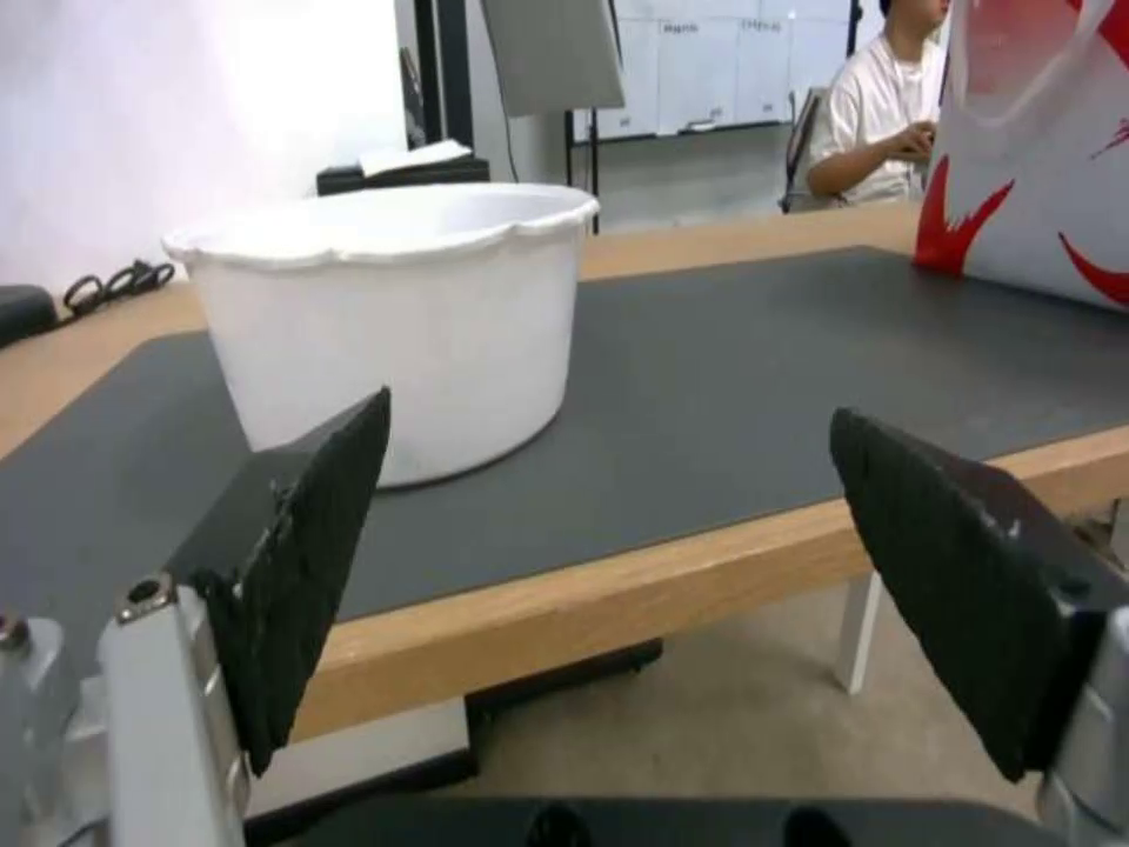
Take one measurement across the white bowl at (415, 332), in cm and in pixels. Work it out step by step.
True size ≈ 18.7 cm
Opposite edges: (221, 362), (573, 309)
Size in the image = √((573 − 221)² + (362 − 309)²) = 356 px
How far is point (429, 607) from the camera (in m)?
0.240
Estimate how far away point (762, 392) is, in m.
0.384
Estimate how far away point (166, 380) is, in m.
0.439
